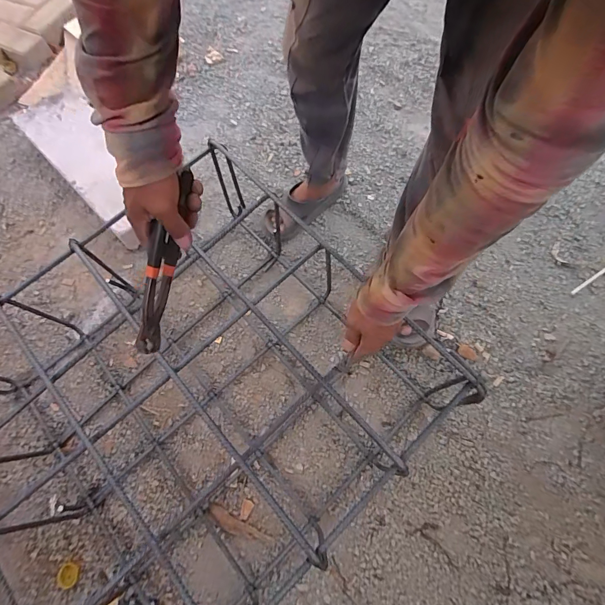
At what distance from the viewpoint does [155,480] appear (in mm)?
745

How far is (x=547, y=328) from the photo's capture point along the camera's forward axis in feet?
2.617

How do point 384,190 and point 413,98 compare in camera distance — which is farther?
point 413,98

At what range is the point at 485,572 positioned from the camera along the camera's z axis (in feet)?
2.134

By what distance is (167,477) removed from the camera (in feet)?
2.451

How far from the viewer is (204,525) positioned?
70.4 cm

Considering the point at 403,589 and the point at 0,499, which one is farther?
the point at 0,499

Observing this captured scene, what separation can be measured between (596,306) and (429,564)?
0.648 meters

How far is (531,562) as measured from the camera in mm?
652

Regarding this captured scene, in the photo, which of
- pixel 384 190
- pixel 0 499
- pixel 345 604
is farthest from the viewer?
pixel 384 190

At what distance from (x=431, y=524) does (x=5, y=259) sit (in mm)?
1159

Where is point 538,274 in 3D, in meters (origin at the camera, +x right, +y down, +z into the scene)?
(0.552, -0.065, 0.853)

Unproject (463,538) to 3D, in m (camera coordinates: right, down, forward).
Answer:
(0.299, 0.438, 0.676)

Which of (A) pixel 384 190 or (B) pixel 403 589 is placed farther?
(A) pixel 384 190

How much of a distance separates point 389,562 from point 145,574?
449mm

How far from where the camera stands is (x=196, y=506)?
719 mm

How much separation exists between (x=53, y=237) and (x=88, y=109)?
384 mm

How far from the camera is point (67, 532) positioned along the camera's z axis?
70.8 cm

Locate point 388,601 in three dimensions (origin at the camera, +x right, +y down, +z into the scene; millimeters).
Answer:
(153, 531, 646)

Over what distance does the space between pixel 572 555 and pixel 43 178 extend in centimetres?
150.3

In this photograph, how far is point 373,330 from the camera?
0.504 meters

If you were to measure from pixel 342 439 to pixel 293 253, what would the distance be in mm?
457

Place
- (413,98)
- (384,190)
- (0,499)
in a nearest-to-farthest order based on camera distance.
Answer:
(0,499) → (384,190) → (413,98)
